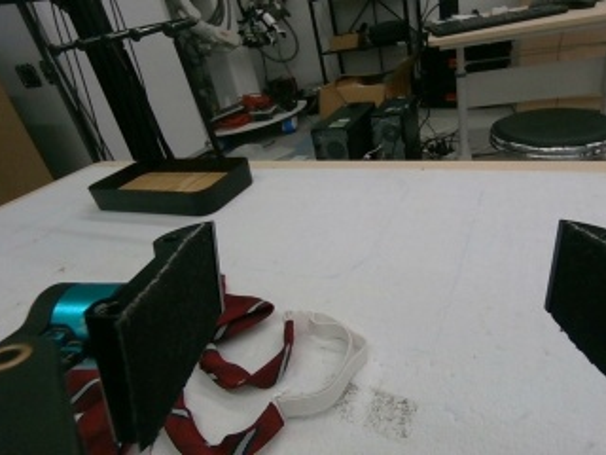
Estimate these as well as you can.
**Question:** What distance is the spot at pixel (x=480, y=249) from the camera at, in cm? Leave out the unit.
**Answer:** 30

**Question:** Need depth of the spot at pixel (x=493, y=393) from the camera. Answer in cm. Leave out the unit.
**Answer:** 20

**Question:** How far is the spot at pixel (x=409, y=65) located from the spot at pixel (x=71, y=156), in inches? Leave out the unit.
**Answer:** 84

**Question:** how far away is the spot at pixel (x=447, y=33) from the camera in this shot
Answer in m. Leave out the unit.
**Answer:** 1.32

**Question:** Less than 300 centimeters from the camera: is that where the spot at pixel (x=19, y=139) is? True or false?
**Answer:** True

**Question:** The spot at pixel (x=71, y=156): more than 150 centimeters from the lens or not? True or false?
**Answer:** True

